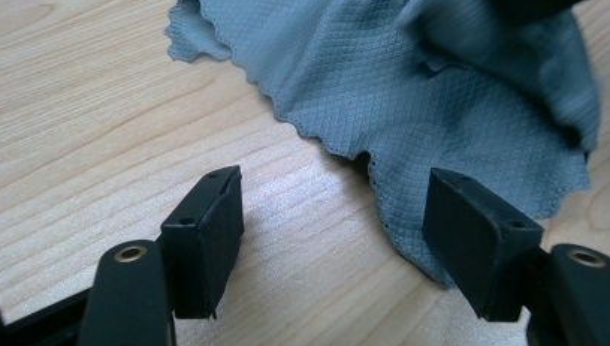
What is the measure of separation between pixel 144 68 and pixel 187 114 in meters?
0.04

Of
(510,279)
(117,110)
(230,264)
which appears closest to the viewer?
(510,279)

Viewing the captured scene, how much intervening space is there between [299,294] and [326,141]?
0.171ft

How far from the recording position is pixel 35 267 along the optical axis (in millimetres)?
100

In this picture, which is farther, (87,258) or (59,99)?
(59,99)

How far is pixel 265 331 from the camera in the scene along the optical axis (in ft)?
0.30

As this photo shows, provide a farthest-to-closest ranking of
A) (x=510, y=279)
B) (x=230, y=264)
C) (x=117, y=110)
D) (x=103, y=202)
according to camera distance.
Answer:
(x=117, y=110) > (x=103, y=202) > (x=230, y=264) > (x=510, y=279)

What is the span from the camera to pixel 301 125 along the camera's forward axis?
12.0cm

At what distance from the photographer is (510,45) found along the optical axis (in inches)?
3.87

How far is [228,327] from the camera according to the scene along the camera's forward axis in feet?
0.30

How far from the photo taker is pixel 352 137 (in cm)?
10.9

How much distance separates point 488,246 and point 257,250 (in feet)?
0.21

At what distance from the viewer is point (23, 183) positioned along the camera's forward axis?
0.11 metres

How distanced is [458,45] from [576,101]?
0.129 ft

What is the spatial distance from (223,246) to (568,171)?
0.10 metres

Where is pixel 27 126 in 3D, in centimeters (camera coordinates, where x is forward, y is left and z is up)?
(12.7, 11.0, 1.8)

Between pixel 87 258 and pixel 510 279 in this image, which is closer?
pixel 510 279

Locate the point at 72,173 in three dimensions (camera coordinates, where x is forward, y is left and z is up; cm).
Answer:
(11.7, 8.5, 0.0)

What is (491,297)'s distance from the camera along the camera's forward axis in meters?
0.07

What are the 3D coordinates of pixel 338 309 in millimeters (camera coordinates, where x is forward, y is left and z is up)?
(95, -10, -40)

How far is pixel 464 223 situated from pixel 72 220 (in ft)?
0.39

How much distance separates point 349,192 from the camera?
0.11 metres

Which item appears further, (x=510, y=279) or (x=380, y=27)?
(x=380, y=27)
